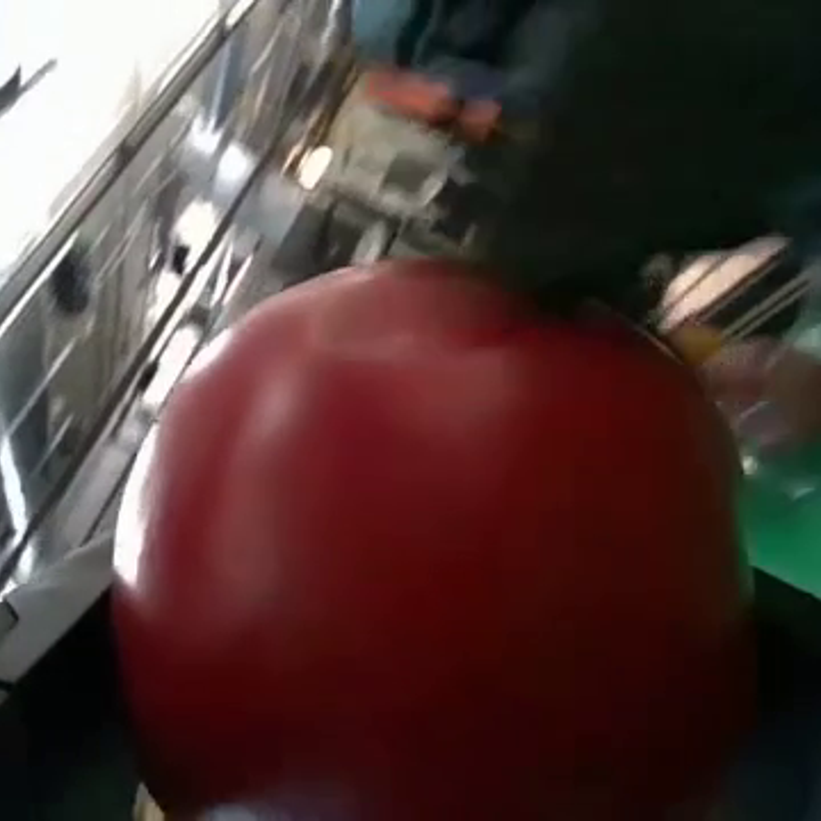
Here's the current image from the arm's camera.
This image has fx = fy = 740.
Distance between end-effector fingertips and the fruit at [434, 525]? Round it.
It measures 5 cm.
